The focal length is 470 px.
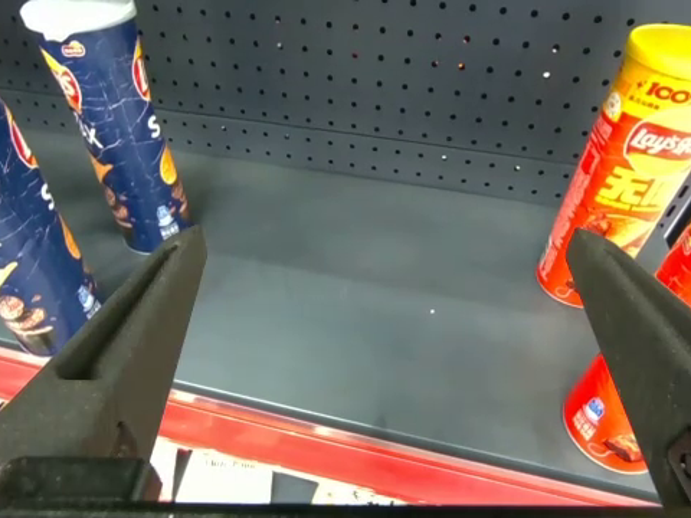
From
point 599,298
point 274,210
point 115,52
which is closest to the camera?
point 599,298

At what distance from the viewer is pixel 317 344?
14.39 inches

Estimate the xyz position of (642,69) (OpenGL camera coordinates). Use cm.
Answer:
(18.4, 11.7, -28.4)

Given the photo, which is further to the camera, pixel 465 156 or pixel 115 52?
pixel 465 156

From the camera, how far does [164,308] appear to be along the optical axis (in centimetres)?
9.8

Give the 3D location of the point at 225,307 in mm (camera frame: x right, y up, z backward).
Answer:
(-100, -40, -390)

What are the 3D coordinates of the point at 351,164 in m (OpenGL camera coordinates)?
(0.008, 0.105, -0.517)

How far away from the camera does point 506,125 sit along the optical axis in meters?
0.46

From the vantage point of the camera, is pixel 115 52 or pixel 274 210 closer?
pixel 115 52

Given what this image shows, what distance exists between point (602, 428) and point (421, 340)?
137 millimetres

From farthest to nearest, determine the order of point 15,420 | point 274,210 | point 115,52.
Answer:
point 274,210, point 115,52, point 15,420

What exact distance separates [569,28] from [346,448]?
1.246 feet

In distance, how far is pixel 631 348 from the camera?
0.10m

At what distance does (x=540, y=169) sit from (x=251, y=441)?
376mm

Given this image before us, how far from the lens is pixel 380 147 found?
0.49m

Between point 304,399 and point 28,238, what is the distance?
206 mm

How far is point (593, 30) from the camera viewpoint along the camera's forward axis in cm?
38.2

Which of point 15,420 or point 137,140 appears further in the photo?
point 137,140

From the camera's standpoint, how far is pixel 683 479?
7.9 cm

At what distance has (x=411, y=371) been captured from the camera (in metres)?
0.35

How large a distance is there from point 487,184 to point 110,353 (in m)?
0.47

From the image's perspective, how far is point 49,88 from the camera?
534 mm

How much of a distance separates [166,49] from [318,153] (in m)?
0.19
